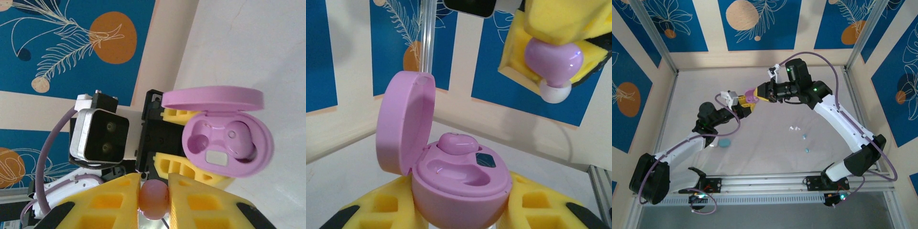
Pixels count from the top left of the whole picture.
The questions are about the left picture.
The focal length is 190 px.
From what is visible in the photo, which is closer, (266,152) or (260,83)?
(266,152)

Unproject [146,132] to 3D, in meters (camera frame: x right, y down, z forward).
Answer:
(-0.005, 0.018, 0.184)

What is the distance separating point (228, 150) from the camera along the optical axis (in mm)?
109

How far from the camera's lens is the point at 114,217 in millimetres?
57

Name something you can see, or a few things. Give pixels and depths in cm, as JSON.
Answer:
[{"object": "case", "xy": [229, 139], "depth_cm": 10.9}]

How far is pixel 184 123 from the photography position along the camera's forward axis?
0.523 feet

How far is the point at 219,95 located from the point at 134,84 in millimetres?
629

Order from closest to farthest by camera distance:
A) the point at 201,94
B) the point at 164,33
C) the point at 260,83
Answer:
1. the point at 201,94
2. the point at 260,83
3. the point at 164,33

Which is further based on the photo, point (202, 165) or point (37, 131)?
point (37, 131)

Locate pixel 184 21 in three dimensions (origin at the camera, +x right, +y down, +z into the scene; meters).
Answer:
(0.124, -0.344, 0.692)

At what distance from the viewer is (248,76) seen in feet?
1.434

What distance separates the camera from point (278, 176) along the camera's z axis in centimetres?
36.0

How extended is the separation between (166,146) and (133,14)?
1.838ft

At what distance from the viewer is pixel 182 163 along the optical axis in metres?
0.141

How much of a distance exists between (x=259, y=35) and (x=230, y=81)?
0.120 m

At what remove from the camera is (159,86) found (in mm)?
748

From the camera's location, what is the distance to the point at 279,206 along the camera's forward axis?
0.353m

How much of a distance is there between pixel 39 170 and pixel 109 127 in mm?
91
